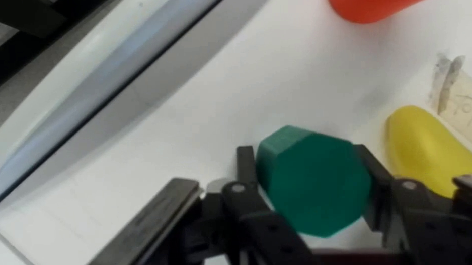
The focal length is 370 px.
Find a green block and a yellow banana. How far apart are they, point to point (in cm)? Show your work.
Green block: at (319, 184), depth ~ 14.2 cm
Yellow banana: at (442, 154), depth ~ 15.8 cm
Gap across the image ~ 5.7 cm
Depth gap = 15.8 - 14.2 = 1.6 cm
Distance = sqrt(gap across the image**2 + depth gap**2) = sqrt(5.7**2 + 1.6**2) = 5.9 cm
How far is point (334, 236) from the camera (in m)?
0.179
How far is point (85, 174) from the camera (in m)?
0.166
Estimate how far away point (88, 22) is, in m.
0.980
